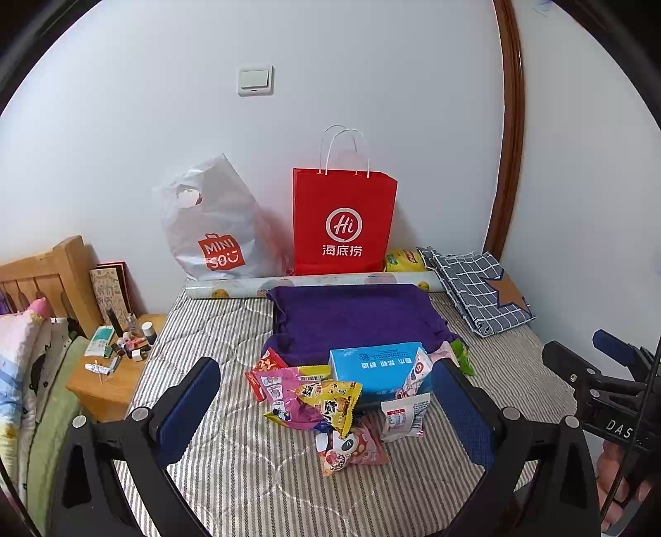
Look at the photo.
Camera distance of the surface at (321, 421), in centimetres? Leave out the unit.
29.5
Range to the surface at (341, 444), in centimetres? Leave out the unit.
25.0
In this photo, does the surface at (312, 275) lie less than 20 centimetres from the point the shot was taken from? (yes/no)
no
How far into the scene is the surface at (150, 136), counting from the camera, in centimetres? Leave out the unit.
46.6
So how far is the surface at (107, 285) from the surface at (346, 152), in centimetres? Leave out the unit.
86.2
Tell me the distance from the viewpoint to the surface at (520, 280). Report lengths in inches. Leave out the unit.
26.2
